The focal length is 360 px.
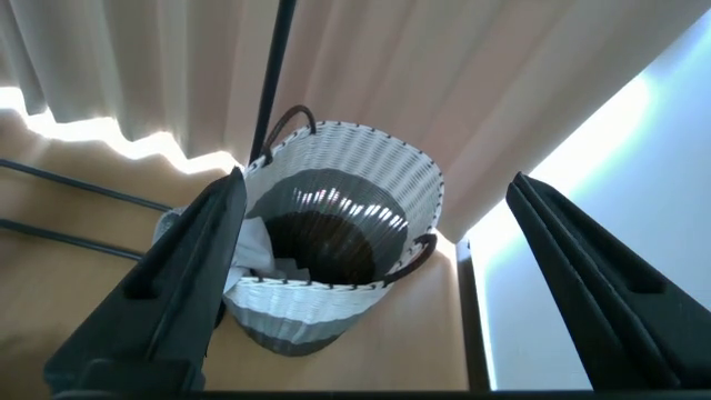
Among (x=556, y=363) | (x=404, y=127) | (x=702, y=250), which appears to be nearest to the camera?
(x=702, y=250)

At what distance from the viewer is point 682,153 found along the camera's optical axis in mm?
638

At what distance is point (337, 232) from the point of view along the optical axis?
3.158 feet

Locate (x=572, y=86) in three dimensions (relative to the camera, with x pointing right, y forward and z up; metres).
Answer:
(0.515, 0.825, 0.268)

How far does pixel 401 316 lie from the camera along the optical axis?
1015 millimetres

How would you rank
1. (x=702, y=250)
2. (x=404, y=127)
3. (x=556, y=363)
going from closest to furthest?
(x=702, y=250) < (x=556, y=363) < (x=404, y=127)

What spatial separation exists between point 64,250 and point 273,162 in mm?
553

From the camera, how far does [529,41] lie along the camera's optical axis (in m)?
0.764

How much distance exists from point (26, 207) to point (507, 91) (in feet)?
3.887

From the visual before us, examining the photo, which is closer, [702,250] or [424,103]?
[702,250]

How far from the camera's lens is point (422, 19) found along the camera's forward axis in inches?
28.82

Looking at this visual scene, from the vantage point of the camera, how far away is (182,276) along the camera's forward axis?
0.396 ft

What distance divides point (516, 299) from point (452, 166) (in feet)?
1.331

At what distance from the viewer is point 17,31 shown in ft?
2.536

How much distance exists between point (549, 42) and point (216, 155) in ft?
2.977

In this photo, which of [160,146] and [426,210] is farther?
[160,146]

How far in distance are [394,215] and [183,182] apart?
0.608m

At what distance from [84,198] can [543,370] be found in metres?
1.179

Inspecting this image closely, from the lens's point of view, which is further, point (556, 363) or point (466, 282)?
point (466, 282)

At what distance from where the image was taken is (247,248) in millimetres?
505

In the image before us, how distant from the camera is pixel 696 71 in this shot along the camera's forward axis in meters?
0.651

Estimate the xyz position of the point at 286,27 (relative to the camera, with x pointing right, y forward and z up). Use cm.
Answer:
(-10.5, 56.5, 27.6)

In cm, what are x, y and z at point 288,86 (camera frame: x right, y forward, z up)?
(-15.4, 86.1, 27.6)
